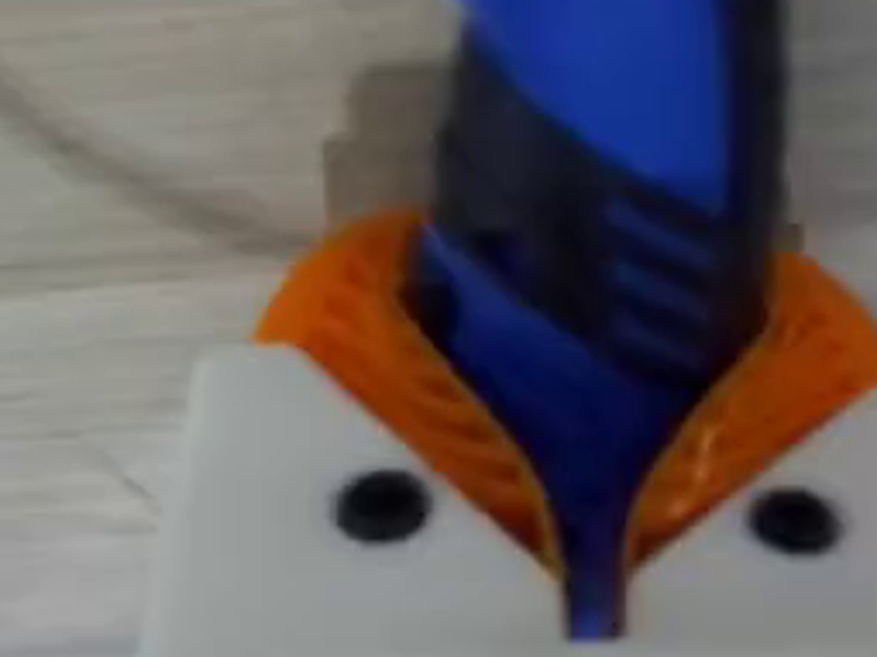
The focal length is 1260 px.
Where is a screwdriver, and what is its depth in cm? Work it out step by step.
Pixel: (596, 77)
Edge pixels: (423, 226), (777, 220)
Size in pixels = √((777 − 423)² + (226 − 220)²) = 354 px
Actual size ≈ 5.0 cm
Distance = focal length × actual size ÷ size in pixels = 1260 × 5.0 ÷ 354 = 17.8 cm
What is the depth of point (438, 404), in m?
0.17
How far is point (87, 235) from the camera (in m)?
0.20
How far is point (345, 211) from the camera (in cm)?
19.6
